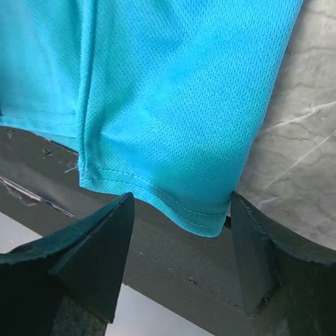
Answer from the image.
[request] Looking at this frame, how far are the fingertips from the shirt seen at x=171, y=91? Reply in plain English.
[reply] It measures 0.058 m.
